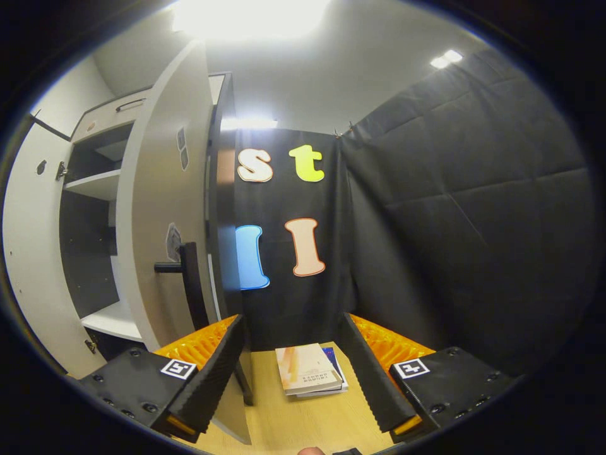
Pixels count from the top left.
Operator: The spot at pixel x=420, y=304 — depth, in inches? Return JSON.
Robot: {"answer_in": 25.7}
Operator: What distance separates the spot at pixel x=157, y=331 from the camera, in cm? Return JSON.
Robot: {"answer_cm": 10.9}
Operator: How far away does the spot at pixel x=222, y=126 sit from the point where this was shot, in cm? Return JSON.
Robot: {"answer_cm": 36.4}
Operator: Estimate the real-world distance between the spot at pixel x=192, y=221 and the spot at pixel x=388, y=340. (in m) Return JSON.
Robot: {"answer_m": 0.287}
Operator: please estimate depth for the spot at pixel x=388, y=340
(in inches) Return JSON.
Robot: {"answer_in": 3.8}
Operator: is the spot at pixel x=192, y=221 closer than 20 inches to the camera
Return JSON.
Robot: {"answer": true}
